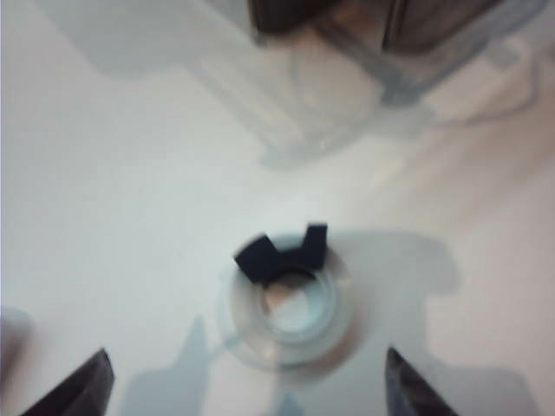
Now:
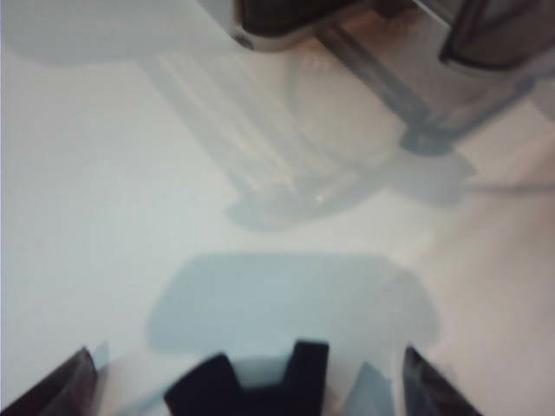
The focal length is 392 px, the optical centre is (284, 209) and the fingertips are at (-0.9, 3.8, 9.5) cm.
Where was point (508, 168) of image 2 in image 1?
[464, 108]
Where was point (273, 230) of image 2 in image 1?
[290, 168]
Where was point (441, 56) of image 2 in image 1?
[383, 46]
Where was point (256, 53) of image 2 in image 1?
[269, 48]
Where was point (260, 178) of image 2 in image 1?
[278, 136]
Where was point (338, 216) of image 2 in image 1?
[335, 155]
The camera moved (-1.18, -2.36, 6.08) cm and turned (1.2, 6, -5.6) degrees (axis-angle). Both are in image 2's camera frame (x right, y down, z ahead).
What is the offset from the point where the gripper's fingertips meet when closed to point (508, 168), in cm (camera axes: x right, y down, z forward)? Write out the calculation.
Match in image 1: (464, 108)
Lens distortion: small
With the camera's turn undone = (464, 108) rotated by (-1.2, -6, 5.6) degrees = (424, 136)
Parallax in x = 424 - 508 = -84 px
Pixels from centre = 424 - 284 = 140 px
Depth = (focal length * move right - pixels from centre * move ahead) / parallax = (392 * (-1.18) - 140 * 6.08) / (-84) = (-462.56 - 851.2) / (-84) = -1313.76 / (-84) = 15.6 cm
Right of the camera = (x - centre x) * depth / focal length = (508 - 284) * 15.6 / 392 = 8.9 cm
Down from the camera = (y - centre y) * depth / focal length = (168 - 209) * 15.6 / 392 = -1.6 cm
Offset = (right, down, depth) - fingertips = (8.9, -1.6, 15.6) - (-0.9, 3.8, 9.5) = (9.8, -5.4, 6.1) cm
Between the fingers? no
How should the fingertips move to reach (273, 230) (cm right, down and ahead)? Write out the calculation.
Match in image 1: (290, 168)
Lens distortion: small
With the camera's turn undone = (290, 168) rotated by (-1.2, -6, 5.6) degrees = (253, 175)
Parallax in y = 175 - 230 = -55 px
Pixels from centre = 175 - 209 = -34 px
Depth = (focal length * move down - pixels from centre * move ahead) / parallax = (392 * (-2.36) - (-34) * 6.08) / (-55) = (-925.12 - (-206.72)) / (-55) = -718.4 / (-55) = 13.1 cm
Right of the camera = (x - centre x) * depth / focal length = (273 - 284) * 13.1 / 392 = -0.4 cm
Down from the camera = (y - centre y) * depth / focal length = (230 - 209) * 13.1 / 392 = 0.7 cm
Offset = (right, down, depth) - fingertips = (-0.4, 0.7, 13.1) - (-0.9, 3.8, 9.5) = (0.5, -3.1, 3.6) cm
Between the fingers? no
